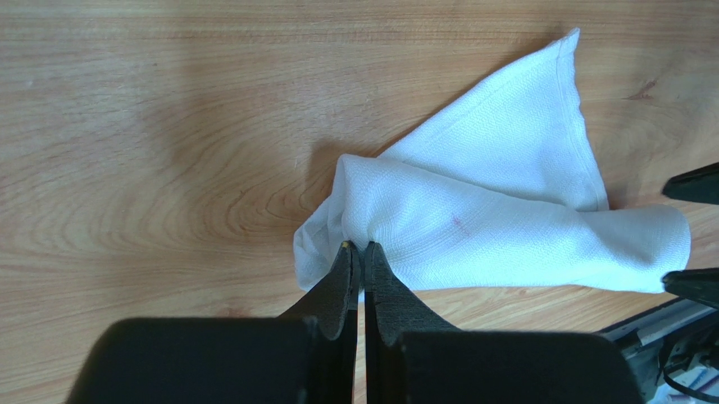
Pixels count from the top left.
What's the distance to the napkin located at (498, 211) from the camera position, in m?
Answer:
approx. 0.169 meters
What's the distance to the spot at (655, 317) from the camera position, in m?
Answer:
approx. 0.361 meters
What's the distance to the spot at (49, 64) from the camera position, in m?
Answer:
approx. 0.105 meters
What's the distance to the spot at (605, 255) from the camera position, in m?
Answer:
approx. 0.187 meters
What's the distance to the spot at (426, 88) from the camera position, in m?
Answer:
approx. 0.158 meters
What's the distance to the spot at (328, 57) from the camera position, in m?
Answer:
approx. 0.136 meters
